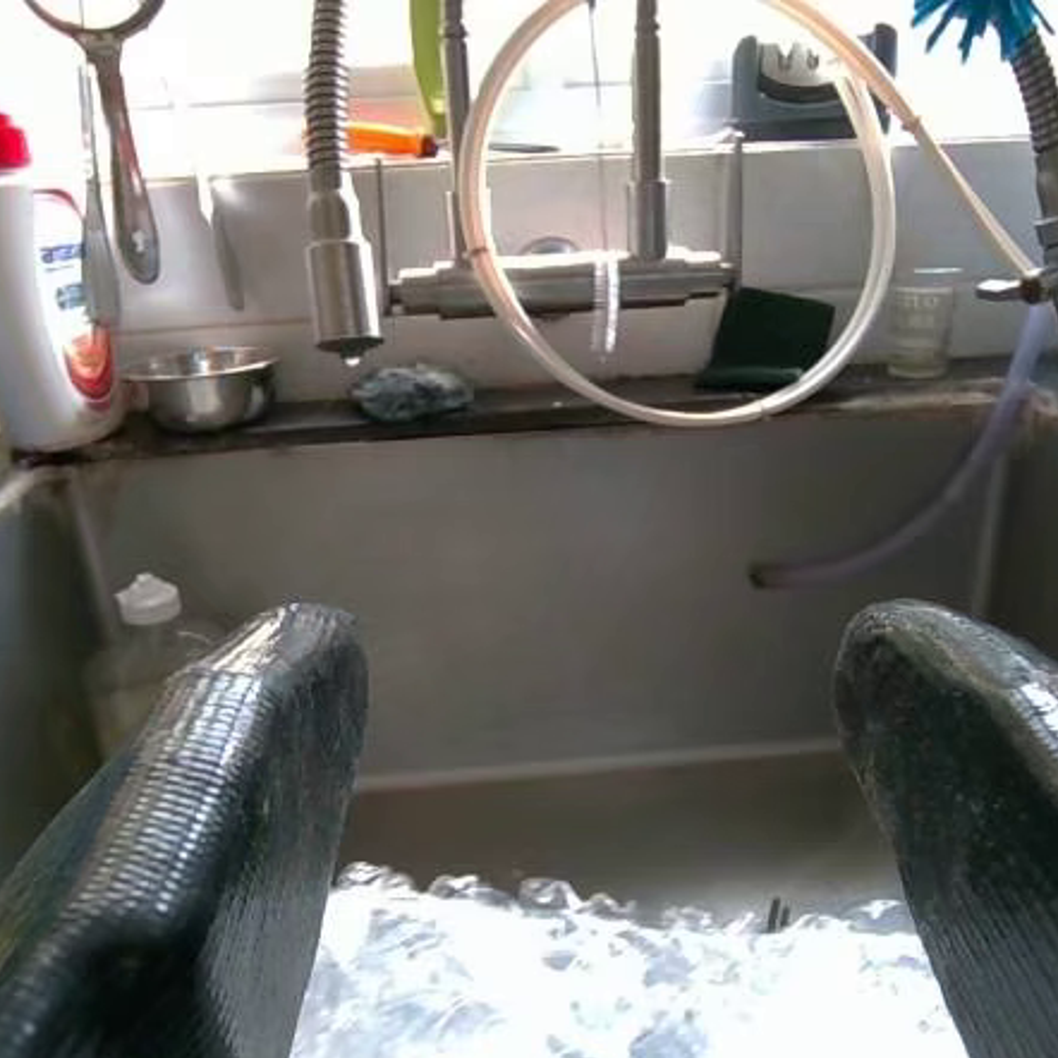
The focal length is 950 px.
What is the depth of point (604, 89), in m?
0.523
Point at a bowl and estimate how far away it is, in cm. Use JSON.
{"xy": [204, 388], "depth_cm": 51.0}
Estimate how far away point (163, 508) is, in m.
0.527
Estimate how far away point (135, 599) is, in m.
0.485
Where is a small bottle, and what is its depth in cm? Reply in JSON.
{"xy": [161, 640], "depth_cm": 49.5}
